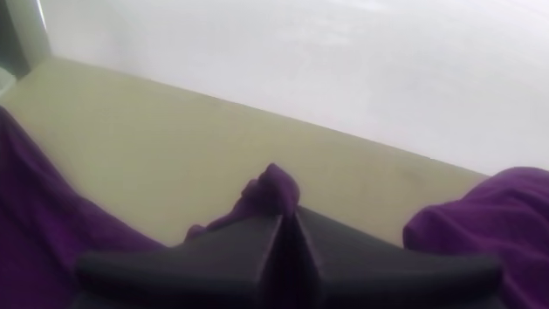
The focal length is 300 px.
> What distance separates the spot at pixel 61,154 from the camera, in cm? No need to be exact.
38cm from the camera.
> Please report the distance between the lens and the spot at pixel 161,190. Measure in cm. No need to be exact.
It's 34cm away.
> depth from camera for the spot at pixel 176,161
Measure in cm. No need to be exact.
Roughly 38cm.
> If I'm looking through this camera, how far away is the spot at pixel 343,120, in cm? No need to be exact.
The spot at pixel 343,120 sits about 53cm away.
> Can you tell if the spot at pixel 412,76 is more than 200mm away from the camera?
Yes.
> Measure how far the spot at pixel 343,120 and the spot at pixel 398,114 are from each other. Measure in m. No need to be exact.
Approximately 0.10m.
